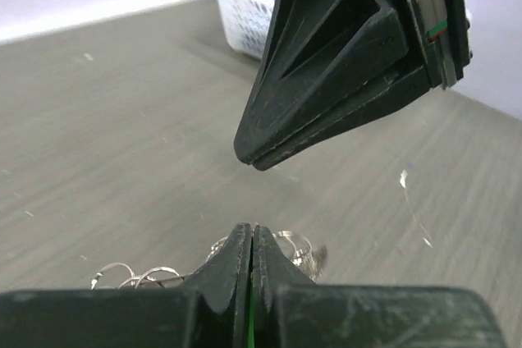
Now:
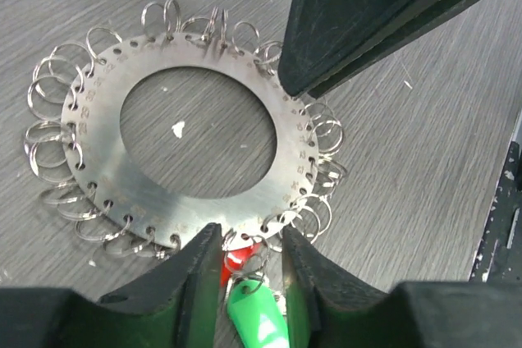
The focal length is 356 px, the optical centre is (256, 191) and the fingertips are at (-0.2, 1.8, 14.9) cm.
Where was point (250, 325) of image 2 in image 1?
out of view
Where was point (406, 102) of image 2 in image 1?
[427, 257]
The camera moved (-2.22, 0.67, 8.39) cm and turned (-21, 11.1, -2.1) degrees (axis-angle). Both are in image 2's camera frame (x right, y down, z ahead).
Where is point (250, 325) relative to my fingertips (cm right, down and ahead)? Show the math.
Same point in image 1: out of view, so can't triangulate
Estimated depth ≈ 15.9 cm
Right of the camera = (x − centre x) × depth / focal length = (250 − 256) × 15.9 / 356 = -0.3 cm
Down from the camera = (y − centre y) × depth / focal length = (325 − 191) × 15.9 / 356 = 6.0 cm
Offset = (right, down, depth) − fingertips = (-0.3, 6.0, 15.9) − (-0.2, 1.8, 14.9) = (-0.1, 4.2, 1.0) cm
If I closed now, would that point be between the fingertips? no
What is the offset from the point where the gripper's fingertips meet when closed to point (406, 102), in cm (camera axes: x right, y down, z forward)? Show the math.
Same point in image 1: (427, 257)
Lens distortion: small
With the camera's turn undone = (427, 257) rotated by (21, -11.1, 2.1) degrees = (348, 129)
Shift in x = 348 − 406 = -58 px
Pixels from centre = 348 − 256 = 92 px
Depth = (focal length × move right − pixels from centre × move ahead) / shift = (356 × (-2.22) − 92 × 8.39) / (-58) = (-790.32 − 771.88) / (-58) = -1562.2 / (-58) = 26.9 cm
Right of the camera = (x − centre x) × depth / focal length = (406 − 256) × 26.9 / 356 = 11.3 cm
Down from the camera = (y − centre y) × depth / focal length = (102 − 191) × 26.9 / 356 = -6.7 cm
Offset = (right, down, depth) − fingertips = (11.3, -6.7, 26.9) − (-0.2, 1.8, 14.9) = (11.5, -8.5, 12.0) cm
If I closed now, would that point be between the fingertips? no
